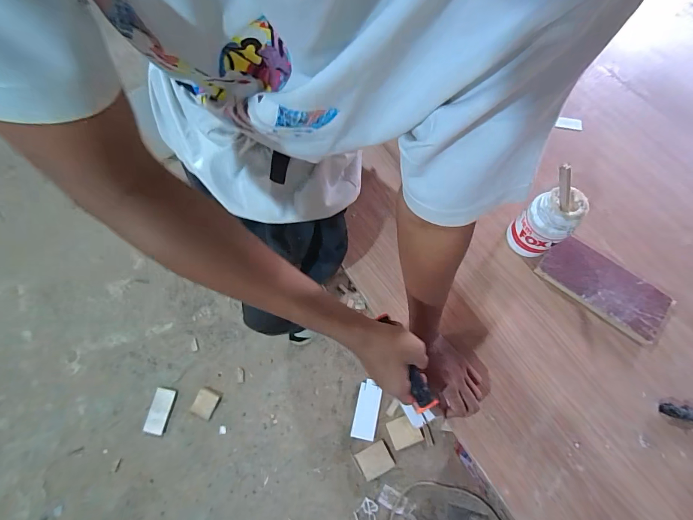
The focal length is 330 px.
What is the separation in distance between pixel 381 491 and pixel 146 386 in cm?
92.6

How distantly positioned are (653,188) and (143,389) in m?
1.62

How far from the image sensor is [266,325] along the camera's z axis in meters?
0.83

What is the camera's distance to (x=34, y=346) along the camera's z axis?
130.8 centimetres

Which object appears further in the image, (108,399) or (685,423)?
(108,399)

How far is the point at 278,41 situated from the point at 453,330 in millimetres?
481

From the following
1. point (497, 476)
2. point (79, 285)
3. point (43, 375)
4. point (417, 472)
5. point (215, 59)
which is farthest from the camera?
point (79, 285)

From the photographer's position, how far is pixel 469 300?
1.964 feet

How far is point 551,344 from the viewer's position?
1.875 ft

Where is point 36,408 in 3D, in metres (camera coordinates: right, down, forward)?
(-1.136, 0.543, 1.225)

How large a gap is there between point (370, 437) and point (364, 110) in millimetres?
1162

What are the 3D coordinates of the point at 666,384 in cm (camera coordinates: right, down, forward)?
(51.8, 20.2, 54.1)

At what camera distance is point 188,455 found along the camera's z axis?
117.2 centimetres

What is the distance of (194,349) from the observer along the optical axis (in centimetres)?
129.4

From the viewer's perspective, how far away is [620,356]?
0.56m

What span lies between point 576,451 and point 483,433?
0.14 metres

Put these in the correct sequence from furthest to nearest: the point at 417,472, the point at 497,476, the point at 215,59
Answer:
the point at 417,472, the point at 497,476, the point at 215,59

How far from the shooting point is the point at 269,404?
48.55 inches

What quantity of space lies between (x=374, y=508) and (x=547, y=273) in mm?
981

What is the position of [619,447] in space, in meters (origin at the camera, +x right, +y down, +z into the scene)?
(0.421, 0.289, 0.515)

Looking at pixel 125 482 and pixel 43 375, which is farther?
pixel 43 375

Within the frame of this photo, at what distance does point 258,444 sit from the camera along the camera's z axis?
1.18 metres

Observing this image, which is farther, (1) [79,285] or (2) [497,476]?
(1) [79,285]
